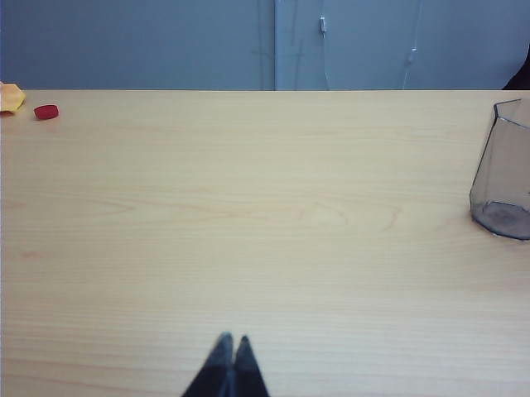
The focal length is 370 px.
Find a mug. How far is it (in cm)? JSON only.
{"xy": [504, 174], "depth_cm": 30.6}
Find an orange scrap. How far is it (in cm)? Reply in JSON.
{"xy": [10, 97], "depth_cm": 61.7}
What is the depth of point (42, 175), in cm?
43.6
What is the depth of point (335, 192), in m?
0.399
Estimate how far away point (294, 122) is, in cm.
56.1
